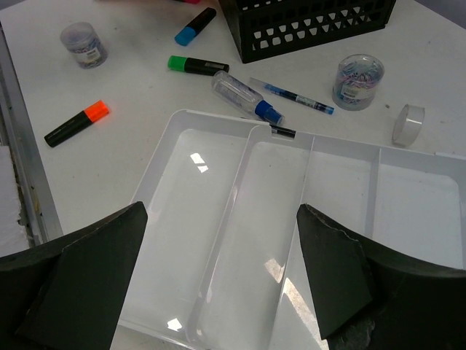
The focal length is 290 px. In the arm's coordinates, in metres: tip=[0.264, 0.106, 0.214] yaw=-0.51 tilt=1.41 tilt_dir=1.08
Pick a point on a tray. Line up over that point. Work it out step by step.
Tray: at (219, 284)
Going straight down, the gripper lands at: (241, 282)
Gap right in the image: about -0.025 m
Gap up in the image: about -0.002 m
Image right, in the arm's axes = (cos(yaw), sin(yaw)) = (cos(-0.51), sin(-0.51)) = (0.873, -0.488)
Image up, in the arm's axes = (-sin(yaw), cos(yaw)) = (0.488, 0.873)
Move = gap right * image right + gap up * image up = -0.025 * (0.873, -0.488) + (-0.002) * (0.488, 0.873) = (-0.023, 0.010) m
Goal = tip + move = (0.264, 0.106) + (-0.023, 0.010) = (0.241, 0.116) m
Length of the move = sqrt((-0.023)^2 + 0.010^2) = 0.025 m
Already lined up (within 0.02 m)? 0.025 >= 0.02, so no
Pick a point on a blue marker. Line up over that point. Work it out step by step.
Blue marker: at (275, 90)
Going straight down, the gripper lands at: (241, 282)
Gap right in the image: about 0.055 m
Gap up in the image: about 0.281 m
Image right, in the arm's axes = (cos(yaw), sin(yaw)) = (cos(-0.51), sin(-0.51)) = (0.873, -0.488)
Image up, in the arm's axes = (-sin(yaw), cos(yaw)) = (0.488, 0.873)
Move = gap right * image right + gap up * image up = 0.055 * (0.873, -0.488) + 0.281 * (0.488, 0.873) = (0.185, 0.218) m
Goal = tip + move = (0.264, 0.106) + (0.185, 0.218) = (0.449, 0.324) m
Length of the move = sqrt(0.185^2 + 0.218^2) = 0.286 m
Already lined up (within 0.02 m)? 0.286 >= 0.02, so no
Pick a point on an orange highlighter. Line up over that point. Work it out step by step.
Orange highlighter: at (97, 111)
Going straight down, the gripper lands at: (241, 282)
Gap right in the image: about -0.228 m
Gap up in the image: about 0.258 m
Image right, in the arm's axes = (cos(yaw), sin(yaw)) = (cos(-0.51), sin(-0.51)) = (0.873, -0.488)
Image up, in the arm's axes = (-sin(yaw), cos(yaw)) = (0.488, 0.873)
Move = gap right * image right + gap up * image up = -0.228 * (0.873, -0.488) + 0.258 * (0.488, 0.873) = (-0.073, 0.336) m
Goal = tip + move = (0.264, 0.106) + (-0.073, 0.336) = (0.191, 0.442) m
Length of the move = sqrt((-0.073)^2 + 0.336^2) = 0.344 m
Already lined up (within 0.02 m)? 0.344 >= 0.02, so no
